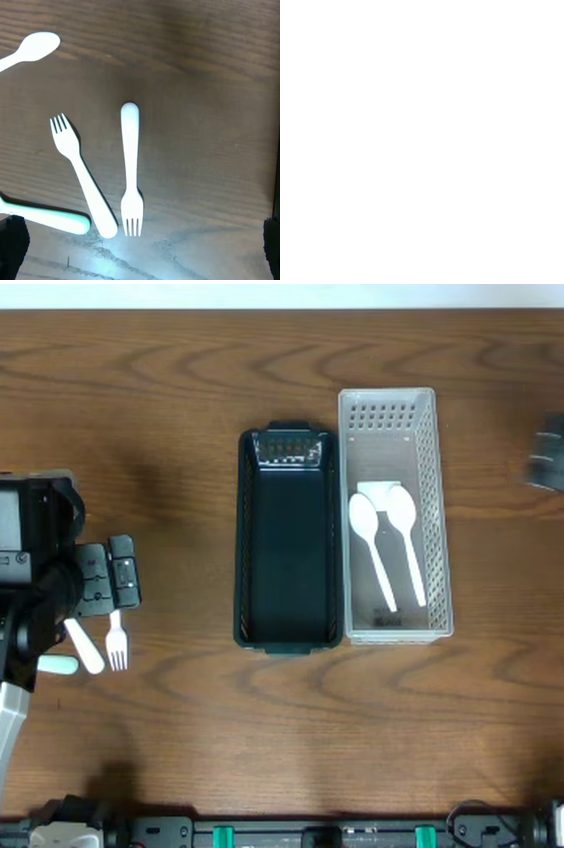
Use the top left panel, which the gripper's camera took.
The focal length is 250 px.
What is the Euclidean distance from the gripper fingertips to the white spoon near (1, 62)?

Around 31.1 cm to the white spoon near (1, 62).

